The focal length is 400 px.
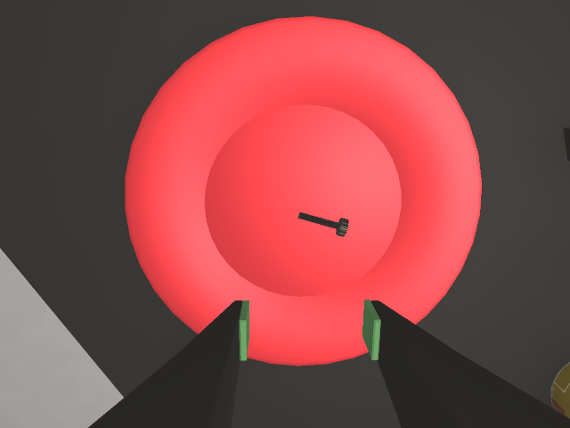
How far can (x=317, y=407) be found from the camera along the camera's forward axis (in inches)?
14.37

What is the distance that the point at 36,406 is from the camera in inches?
44.84

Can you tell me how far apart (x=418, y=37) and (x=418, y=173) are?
0.098 meters

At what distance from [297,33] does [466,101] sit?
13.7 cm

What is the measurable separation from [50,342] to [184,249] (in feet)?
3.329

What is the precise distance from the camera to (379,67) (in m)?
0.278

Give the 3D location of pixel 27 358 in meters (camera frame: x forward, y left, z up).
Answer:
(1.100, 0.716, -0.402)

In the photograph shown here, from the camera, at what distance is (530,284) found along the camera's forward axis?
338mm

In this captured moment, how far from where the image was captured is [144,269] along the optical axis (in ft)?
1.014

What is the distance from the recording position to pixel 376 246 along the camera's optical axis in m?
0.322

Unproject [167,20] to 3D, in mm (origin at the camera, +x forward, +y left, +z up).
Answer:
(281, 83, 137)

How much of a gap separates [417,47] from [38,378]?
1285 mm

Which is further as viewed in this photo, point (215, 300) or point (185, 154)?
point (215, 300)

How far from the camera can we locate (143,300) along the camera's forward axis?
1.097 feet

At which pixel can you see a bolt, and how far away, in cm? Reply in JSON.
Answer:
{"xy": [328, 223], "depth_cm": 30.7}

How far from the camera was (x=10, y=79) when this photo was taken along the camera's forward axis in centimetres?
28.8

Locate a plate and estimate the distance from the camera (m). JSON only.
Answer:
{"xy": [313, 154], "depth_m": 0.303}

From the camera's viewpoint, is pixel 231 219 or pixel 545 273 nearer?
pixel 231 219
